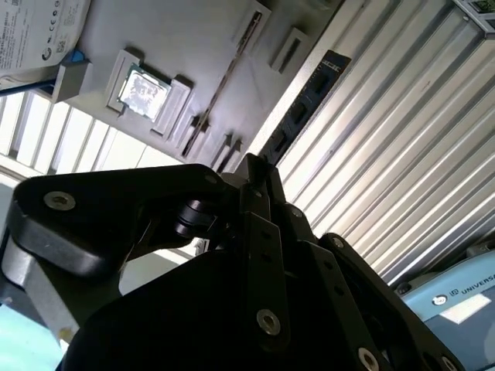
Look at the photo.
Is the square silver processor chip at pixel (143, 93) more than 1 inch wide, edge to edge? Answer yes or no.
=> yes
